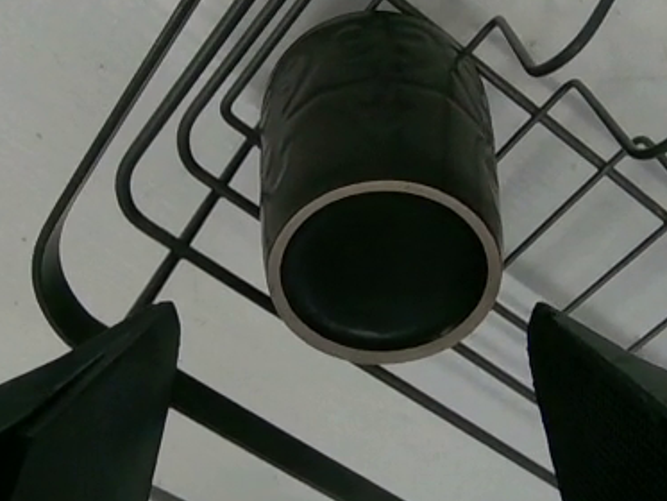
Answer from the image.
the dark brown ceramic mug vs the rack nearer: The dark brown ceramic mug.
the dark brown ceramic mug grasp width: 5.3 cm.
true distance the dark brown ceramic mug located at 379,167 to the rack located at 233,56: 10.7 cm.
